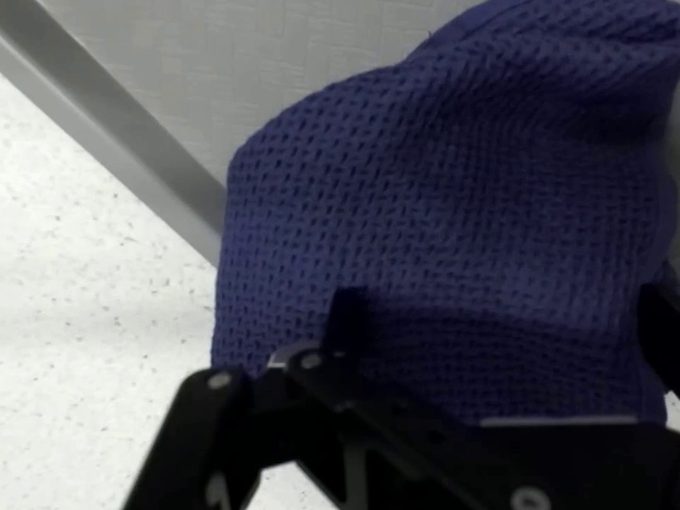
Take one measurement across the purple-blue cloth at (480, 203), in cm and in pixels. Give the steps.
Physical size ≈ 13.7 cm
Edges: (228, 180), (675, 221)
Size in pixels = √((675 − 228)² + (221 − 180)²) = 449 px
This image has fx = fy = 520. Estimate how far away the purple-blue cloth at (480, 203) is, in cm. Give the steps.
Depth = focal length × physical size / size in pixels = 520 × 13.7 / 449 = 15.9 cm
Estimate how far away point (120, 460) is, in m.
0.274
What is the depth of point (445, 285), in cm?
15.1
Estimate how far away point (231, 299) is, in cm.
16.4
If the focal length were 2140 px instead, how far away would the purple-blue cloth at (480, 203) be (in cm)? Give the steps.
Depth = focal length × physical size / size in pixels = 2140 × 13.7 / 449 = 65.3 cm
